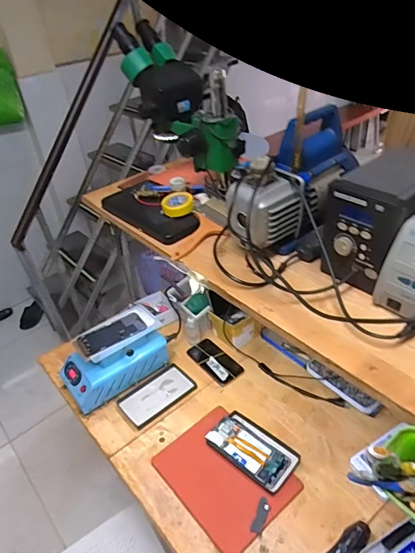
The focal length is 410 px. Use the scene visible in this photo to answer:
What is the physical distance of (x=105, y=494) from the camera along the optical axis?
1412 millimetres

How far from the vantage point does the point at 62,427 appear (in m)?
1.658

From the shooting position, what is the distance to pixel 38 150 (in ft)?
6.410

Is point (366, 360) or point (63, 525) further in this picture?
point (63, 525)

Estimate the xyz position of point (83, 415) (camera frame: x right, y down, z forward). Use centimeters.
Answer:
(-28.7, 32.1, 96.0)

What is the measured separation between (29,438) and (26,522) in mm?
314

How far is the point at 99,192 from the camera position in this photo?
3.183ft

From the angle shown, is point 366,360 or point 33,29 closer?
point 366,360

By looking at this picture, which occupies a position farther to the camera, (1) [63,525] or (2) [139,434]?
(1) [63,525]

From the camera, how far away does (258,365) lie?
3.365ft

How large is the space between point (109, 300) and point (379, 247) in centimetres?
161.0

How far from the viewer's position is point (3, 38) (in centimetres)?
161.6

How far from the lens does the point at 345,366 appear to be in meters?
0.536

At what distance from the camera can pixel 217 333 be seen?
1.105 metres

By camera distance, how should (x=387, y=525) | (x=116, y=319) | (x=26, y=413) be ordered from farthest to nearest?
(x=26, y=413) > (x=116, y=319) > (x=387, y=525)

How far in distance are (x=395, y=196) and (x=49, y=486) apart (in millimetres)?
1554

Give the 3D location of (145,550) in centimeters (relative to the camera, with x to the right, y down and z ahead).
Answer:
(-14.5, 64.0, 96.9)

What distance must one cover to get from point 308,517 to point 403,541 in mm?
155

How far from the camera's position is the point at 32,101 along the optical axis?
1.790 metres

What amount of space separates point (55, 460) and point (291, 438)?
1101 millimetres

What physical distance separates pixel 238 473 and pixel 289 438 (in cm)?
13.4

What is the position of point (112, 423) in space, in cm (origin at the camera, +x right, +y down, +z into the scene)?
(-21.4, 33.1, 93.6)

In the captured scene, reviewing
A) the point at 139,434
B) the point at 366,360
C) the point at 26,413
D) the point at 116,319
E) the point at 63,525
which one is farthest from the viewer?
the point at 26,413
